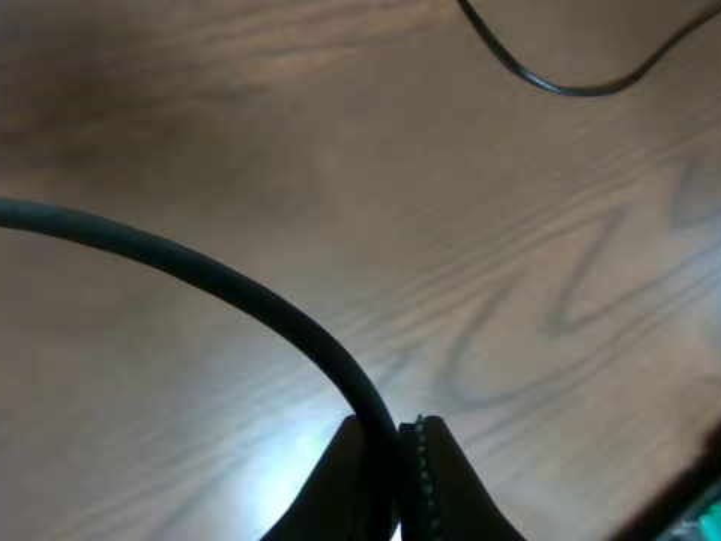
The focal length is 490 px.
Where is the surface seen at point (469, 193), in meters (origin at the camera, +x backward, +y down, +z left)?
(-0.323, -0.052, -0.073)

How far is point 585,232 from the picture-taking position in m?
0.343

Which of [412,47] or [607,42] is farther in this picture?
[607,42]

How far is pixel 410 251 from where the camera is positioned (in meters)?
0.310

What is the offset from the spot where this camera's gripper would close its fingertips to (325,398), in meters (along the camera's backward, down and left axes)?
(-0.197, 0.042, 0.026)

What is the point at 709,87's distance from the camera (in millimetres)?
382

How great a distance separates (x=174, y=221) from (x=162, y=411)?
0.103m

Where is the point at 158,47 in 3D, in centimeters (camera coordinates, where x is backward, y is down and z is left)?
(-28.1, -12.6, 11.3)

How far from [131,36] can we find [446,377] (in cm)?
27.2

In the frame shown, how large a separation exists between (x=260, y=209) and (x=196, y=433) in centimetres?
13.0

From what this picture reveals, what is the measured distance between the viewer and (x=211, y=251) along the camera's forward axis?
28.2cm

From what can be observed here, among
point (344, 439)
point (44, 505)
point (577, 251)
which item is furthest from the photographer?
point (577, 251)

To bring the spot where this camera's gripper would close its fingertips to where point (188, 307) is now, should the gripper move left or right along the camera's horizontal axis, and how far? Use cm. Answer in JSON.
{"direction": "left", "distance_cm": 10.1}

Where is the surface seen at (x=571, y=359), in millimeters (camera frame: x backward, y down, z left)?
(-335, 63, -149)

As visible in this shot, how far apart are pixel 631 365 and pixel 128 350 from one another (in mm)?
335

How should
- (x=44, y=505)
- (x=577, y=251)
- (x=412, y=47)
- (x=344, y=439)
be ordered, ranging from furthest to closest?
(x=577, y=251) > (x=412, y=47) > (x=44, y=505) > (x=344, y=439)

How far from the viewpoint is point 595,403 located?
0.338 metres

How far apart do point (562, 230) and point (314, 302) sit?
18.3 centimetres

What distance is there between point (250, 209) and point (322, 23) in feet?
0.415

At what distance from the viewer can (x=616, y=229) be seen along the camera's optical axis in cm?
35.1

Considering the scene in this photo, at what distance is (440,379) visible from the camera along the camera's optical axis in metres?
0.310

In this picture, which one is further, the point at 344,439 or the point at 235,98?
the point at 235,98

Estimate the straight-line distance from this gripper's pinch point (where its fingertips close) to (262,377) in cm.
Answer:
20.1

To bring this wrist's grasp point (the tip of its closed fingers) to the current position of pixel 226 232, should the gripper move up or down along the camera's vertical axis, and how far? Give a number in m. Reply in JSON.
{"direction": "up", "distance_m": 0.056}

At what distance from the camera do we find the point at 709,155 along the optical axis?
37.8cm

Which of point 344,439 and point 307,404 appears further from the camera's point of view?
point 307,404

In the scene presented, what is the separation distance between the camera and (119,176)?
273mm
